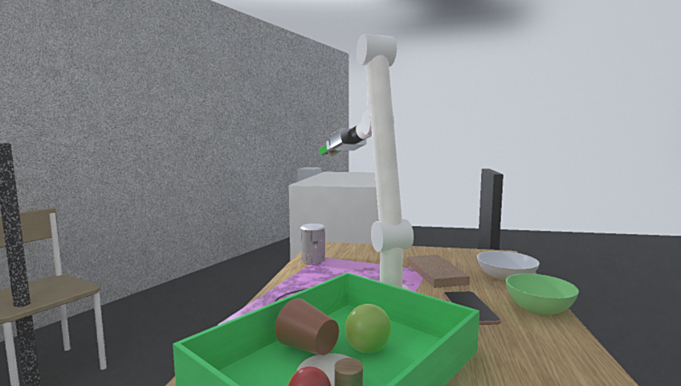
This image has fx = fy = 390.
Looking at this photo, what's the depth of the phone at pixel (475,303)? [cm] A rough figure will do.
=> 86 cm
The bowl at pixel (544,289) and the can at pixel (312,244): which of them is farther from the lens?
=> The can
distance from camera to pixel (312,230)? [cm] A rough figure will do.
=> 113 cm
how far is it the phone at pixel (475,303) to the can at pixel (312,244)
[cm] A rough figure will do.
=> 48 cm
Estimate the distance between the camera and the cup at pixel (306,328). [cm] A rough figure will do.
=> 63 cm
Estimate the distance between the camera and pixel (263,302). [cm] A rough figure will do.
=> 88 cm
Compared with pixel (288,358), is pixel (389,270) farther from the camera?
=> Yes
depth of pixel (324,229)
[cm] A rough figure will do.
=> 116 cm
